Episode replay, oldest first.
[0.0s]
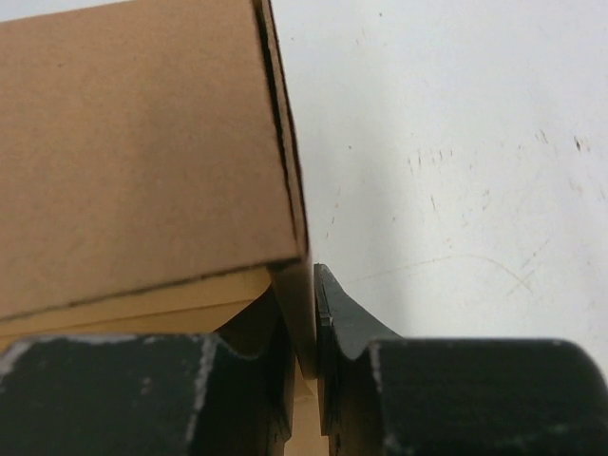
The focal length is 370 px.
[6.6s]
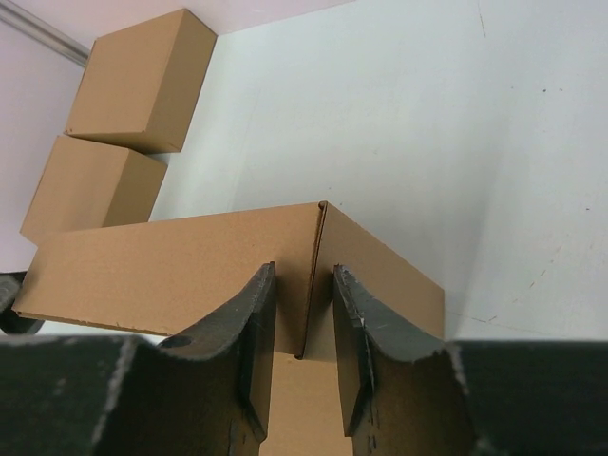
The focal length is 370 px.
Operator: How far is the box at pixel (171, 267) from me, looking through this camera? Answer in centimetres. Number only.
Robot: 18.6
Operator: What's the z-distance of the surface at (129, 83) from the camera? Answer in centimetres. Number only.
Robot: 53.4
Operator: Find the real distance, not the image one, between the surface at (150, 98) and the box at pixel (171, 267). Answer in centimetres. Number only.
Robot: 38.9
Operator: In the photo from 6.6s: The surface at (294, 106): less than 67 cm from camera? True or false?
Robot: True.
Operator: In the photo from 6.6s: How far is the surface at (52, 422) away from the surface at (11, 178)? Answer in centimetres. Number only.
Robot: 81.5
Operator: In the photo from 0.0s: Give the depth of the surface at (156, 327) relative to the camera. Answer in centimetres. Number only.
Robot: 21.0
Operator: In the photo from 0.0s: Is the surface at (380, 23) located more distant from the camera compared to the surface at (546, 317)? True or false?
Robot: True.
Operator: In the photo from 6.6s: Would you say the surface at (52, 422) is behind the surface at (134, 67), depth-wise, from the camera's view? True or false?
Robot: False.
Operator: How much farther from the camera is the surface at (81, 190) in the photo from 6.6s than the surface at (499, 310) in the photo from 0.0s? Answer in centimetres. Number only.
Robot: 31.7
